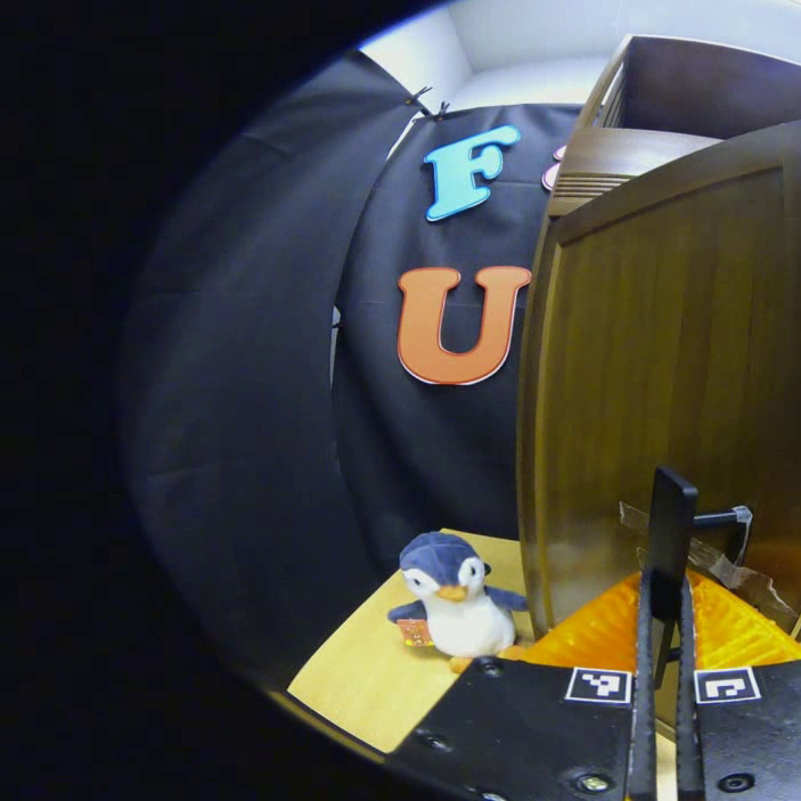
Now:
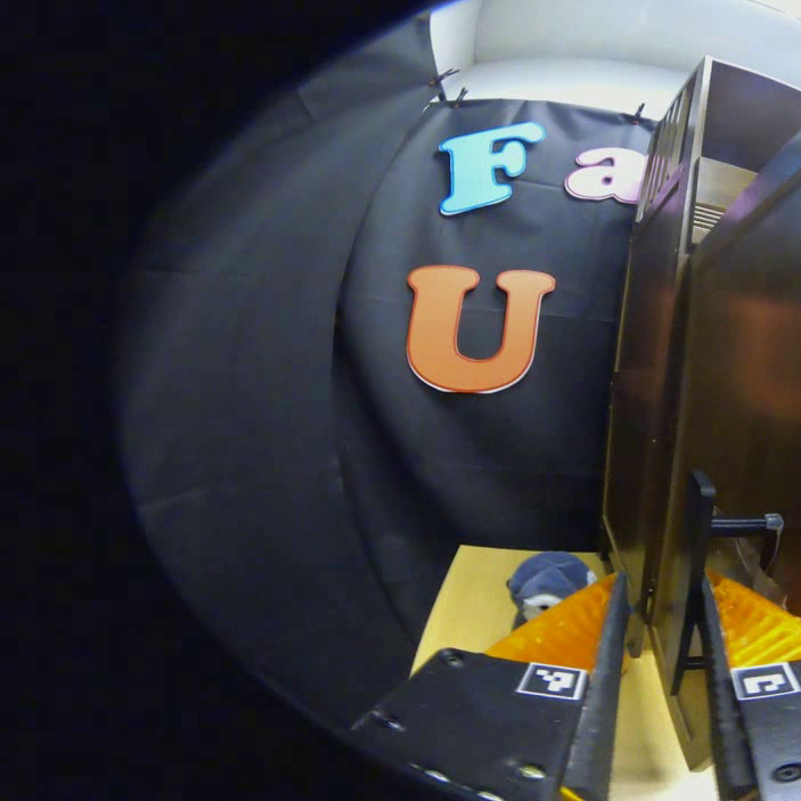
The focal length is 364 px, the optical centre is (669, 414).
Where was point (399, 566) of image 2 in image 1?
[393, 544]
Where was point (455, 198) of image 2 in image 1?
[438, 205]
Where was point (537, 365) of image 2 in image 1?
[512, 355]
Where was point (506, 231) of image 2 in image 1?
[485, 231]
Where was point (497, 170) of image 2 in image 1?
[476, 174]
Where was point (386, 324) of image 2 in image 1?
[380, 324]
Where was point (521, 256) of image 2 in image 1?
[498, 253]
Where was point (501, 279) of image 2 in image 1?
[480, 276]
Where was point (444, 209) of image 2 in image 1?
[430, 215]
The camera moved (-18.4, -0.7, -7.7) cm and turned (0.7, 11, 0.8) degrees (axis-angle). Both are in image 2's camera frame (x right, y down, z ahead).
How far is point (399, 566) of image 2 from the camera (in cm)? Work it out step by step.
Same point in image 1: (393, 544)
Lens distortion: too large to triangulate
Depth ≈ 61.4 cm
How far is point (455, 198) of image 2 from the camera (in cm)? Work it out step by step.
Same point in image 1: (438, 205)
Lens distortion: too large to triangulate
Depth ≈ 56.4 cm
